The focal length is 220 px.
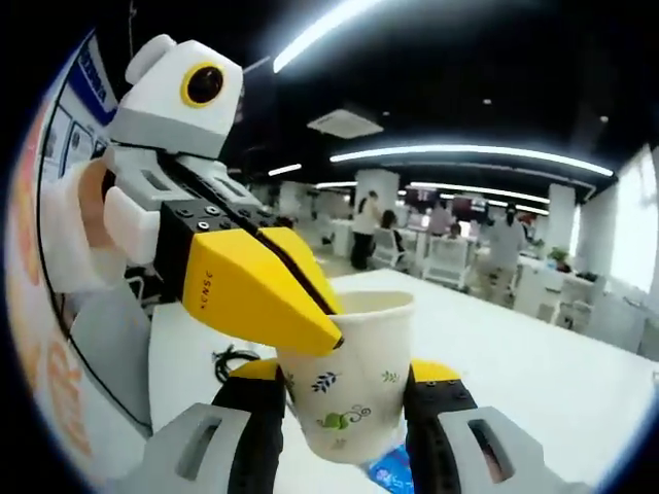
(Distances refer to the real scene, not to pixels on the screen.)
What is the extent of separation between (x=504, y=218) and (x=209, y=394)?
9.490 ft

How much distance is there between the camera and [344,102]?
2.39 metres

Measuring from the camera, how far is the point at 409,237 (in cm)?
364.2

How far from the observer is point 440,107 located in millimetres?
2337

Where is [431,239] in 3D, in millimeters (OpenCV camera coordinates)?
(1096, -208, 2455)

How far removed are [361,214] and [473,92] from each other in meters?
2.52

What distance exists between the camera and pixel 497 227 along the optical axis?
212.7 cm

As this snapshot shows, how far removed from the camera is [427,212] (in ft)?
11.18

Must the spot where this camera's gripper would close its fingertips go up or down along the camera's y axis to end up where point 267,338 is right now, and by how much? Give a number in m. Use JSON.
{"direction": "up", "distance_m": 0.031}

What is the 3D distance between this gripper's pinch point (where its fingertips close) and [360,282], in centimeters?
86.8

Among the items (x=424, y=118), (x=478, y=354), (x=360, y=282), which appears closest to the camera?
(x=478, y=354)

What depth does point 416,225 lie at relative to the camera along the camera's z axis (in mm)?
3574

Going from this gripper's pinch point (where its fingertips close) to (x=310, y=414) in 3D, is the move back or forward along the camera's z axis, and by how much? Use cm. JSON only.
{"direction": "back", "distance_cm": 5.3}

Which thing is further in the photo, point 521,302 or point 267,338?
point 521,302

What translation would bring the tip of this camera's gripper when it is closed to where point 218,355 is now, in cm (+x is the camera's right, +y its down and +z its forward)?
(-27.4, 15.8, 25.3)

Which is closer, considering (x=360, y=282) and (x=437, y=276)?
(x=360, y=282)

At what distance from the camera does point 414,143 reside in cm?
359.2

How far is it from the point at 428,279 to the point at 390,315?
2698mm

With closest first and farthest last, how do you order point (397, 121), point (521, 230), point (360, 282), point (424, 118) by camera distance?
point (360, 282), point (521, 230), point (424, 118), point (397, 121)

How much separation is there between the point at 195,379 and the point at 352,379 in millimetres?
426

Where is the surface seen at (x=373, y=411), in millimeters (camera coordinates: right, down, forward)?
(13, 63, 72)

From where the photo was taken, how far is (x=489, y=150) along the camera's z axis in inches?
109.90

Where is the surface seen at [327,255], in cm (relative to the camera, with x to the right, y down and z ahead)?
(-26.0, -1.6, 444.1)

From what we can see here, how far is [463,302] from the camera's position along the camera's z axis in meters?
0.83

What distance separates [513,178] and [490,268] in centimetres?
327.1

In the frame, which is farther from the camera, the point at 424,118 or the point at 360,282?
the point at 424,118

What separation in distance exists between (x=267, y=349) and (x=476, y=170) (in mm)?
5367
